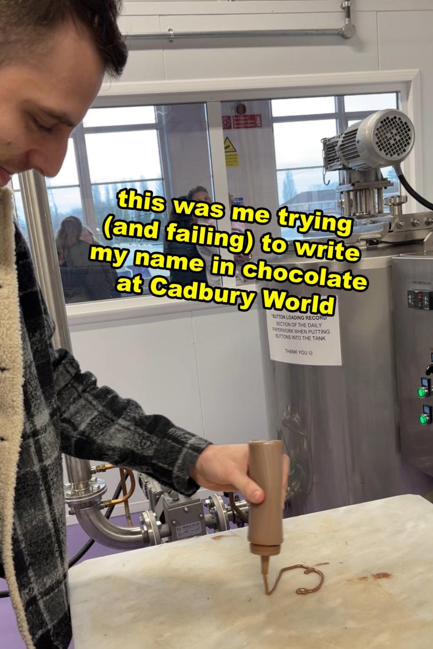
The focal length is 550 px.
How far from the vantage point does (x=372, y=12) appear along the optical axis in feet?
8.96

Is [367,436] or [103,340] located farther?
[103,340]

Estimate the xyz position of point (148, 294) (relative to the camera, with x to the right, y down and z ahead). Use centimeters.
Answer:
(-34, -15, 276)

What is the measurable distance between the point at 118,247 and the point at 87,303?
33 centimetres

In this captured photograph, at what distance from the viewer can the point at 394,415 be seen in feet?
5.53

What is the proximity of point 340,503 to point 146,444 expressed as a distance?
1.11 m

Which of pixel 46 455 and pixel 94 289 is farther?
pixel 94 289

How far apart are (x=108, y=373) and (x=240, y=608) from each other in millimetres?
1925

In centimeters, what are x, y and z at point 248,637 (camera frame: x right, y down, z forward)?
(5, 44, 76)

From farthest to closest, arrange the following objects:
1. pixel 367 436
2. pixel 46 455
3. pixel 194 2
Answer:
1. pixel 194 2
2. pixel 367 436
3. pixel 46 455

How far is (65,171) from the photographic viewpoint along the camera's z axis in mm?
2621

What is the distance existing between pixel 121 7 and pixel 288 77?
223 centimetres

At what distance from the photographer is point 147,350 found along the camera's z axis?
8.82 feet

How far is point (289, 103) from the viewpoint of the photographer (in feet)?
9.32

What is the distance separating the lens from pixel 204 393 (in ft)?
9.14

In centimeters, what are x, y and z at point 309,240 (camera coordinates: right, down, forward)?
(31, -27, 180)

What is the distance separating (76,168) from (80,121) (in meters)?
2.12

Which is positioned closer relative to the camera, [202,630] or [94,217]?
[202,630]

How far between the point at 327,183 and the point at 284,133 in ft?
1.27

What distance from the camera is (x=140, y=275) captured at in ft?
9.10

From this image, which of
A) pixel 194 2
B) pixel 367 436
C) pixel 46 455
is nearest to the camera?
pixel 46 455

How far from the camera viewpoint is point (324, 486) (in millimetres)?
1768

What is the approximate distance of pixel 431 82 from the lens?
9.36 ft
